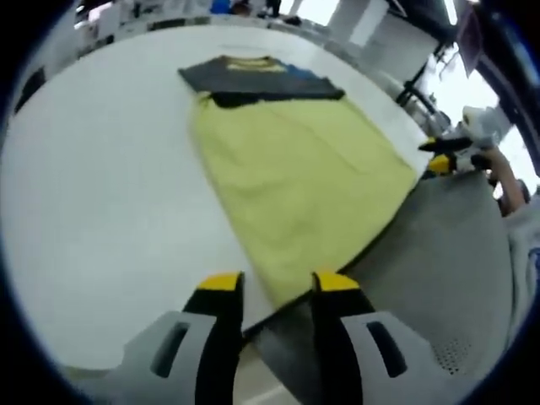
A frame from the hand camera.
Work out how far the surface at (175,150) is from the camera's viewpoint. 15.9 cm.
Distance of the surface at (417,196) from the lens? 27.6 cm.
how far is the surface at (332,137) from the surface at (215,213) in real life 19.7 cm.
